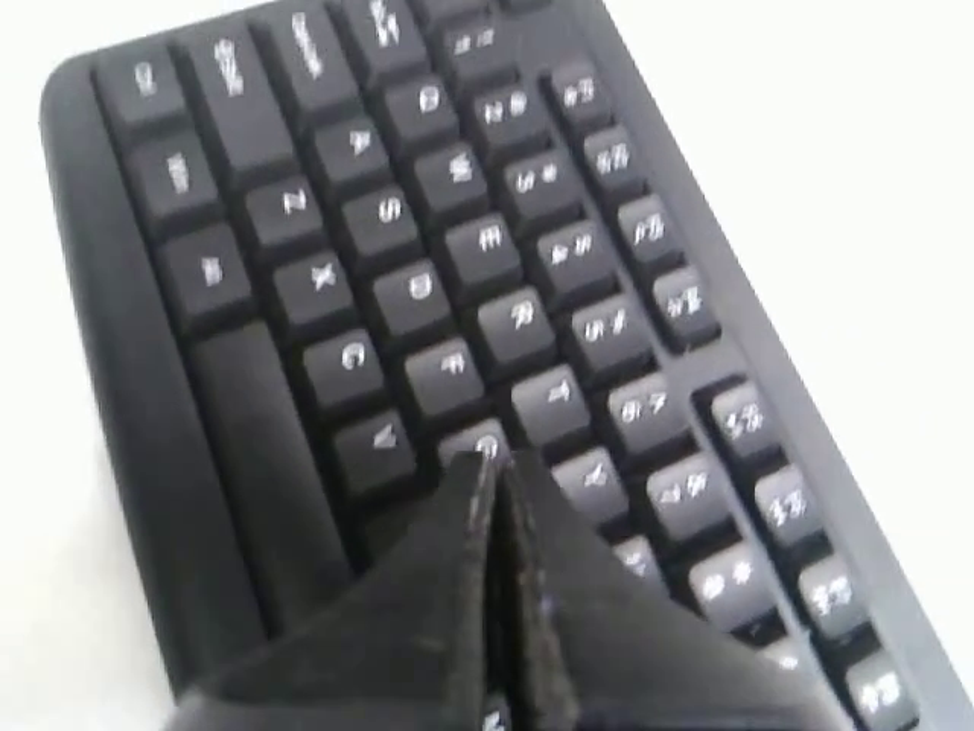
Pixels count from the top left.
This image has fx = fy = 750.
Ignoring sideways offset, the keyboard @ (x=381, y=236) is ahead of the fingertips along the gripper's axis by 6.5 cm.
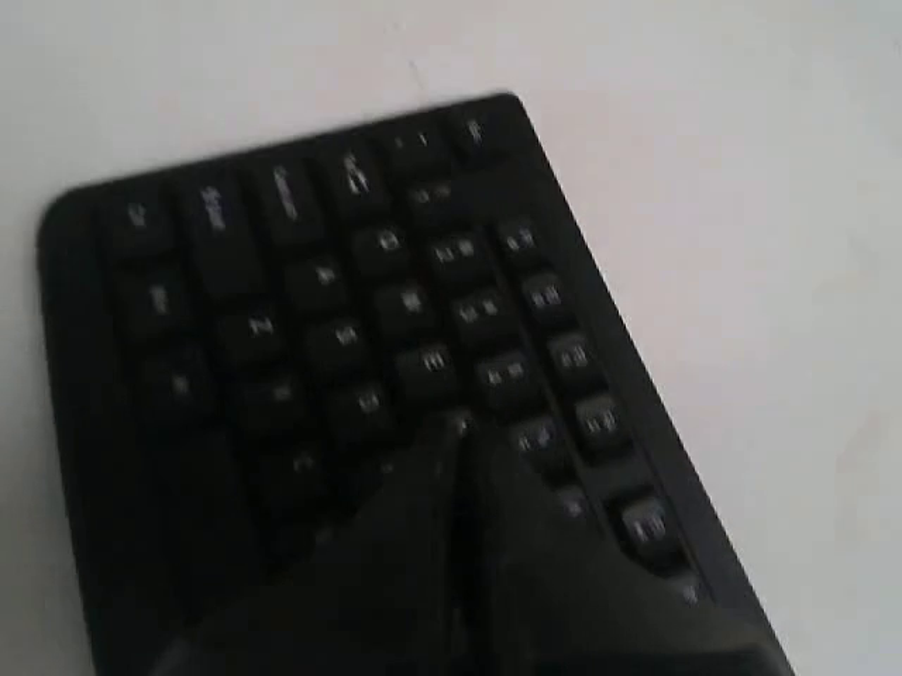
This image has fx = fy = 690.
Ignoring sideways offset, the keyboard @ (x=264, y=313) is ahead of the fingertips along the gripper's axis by 6.5 cm.
